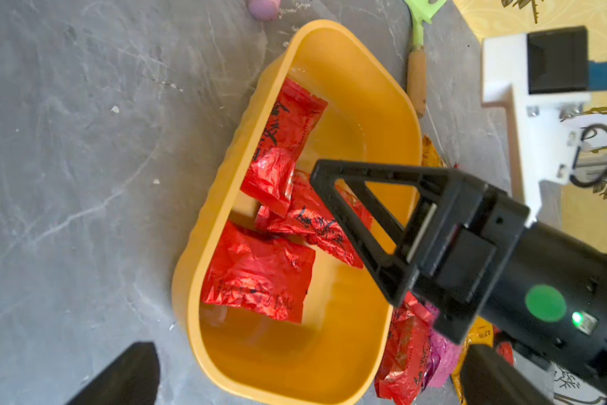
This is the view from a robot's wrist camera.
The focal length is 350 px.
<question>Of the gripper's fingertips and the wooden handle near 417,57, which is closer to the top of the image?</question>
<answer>The wooden handle near 417,57.</answer>
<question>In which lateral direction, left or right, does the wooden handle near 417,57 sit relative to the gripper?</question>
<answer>Right.</answer>
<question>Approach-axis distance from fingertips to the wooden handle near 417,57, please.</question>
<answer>37.8 cm.</answer>
